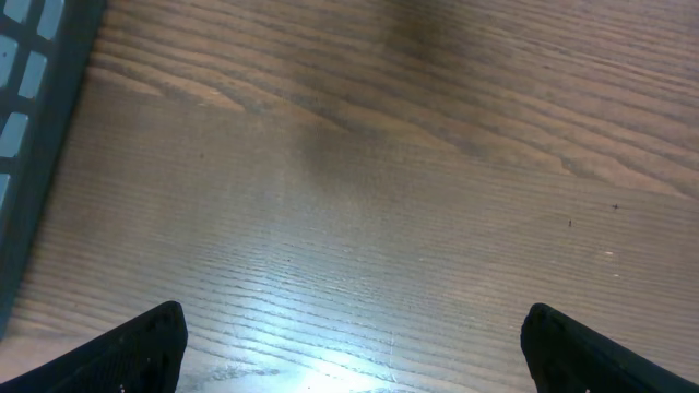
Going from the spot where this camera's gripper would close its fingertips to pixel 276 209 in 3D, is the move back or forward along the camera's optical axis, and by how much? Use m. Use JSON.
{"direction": "forward", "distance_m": 0.165}

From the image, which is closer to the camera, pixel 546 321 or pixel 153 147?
pixel 546 321

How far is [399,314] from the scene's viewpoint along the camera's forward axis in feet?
0.865

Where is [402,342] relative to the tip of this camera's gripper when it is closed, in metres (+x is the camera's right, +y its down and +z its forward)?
(0.038, 0.074, 0.169)

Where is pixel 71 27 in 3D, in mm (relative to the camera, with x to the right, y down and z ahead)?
(-178, -108, 223)

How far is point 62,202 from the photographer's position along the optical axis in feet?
0.833

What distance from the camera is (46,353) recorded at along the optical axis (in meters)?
0.253

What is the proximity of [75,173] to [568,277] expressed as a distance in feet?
1.230

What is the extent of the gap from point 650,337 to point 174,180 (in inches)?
15.00

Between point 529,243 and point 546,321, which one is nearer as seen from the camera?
point 546,321

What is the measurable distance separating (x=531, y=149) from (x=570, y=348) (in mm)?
224

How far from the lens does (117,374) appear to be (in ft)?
0.237

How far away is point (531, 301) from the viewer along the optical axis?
0.880ft

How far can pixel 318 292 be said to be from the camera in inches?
10.29

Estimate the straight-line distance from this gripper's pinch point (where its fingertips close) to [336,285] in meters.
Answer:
0.170

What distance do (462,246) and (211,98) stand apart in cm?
21.6

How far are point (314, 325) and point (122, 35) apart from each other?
254mm

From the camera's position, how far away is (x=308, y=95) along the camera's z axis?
262 millimetres

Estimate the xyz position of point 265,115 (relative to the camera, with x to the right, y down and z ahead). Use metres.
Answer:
(-0.063, -0.061, 0.260)

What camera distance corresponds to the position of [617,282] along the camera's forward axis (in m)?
0.271

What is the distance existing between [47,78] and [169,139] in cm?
7.5

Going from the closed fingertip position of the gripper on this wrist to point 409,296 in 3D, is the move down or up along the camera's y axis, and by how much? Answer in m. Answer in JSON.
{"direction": "down", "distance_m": 0.040}

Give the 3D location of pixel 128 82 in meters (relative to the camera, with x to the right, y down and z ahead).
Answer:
(-0.163, -0.084, 0.256)

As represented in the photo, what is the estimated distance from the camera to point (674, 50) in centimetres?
27.4

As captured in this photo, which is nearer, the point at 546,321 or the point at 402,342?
the point at 546,321
